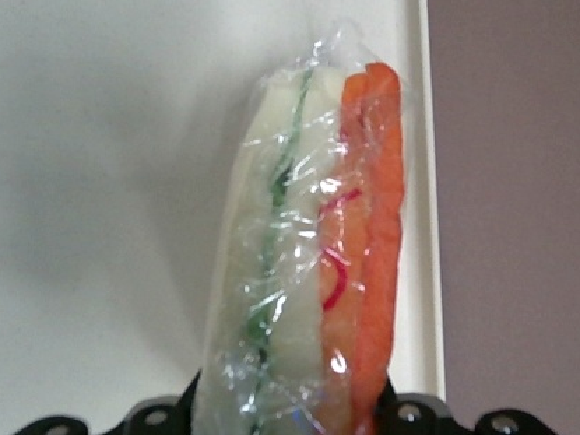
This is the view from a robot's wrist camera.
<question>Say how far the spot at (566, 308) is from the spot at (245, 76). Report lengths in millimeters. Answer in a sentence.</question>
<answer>Between the spot at (566, 308) and the spot at (245, 76), the distance is 178 millimetres.</answer>
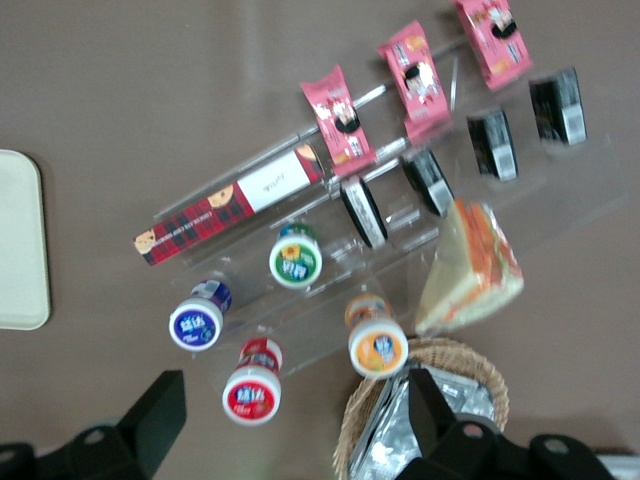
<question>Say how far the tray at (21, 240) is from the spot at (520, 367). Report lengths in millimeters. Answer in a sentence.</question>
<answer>Between the tray at (21, 240) and the spot at (520, 367), the distance is 796 millimetres.</answer>
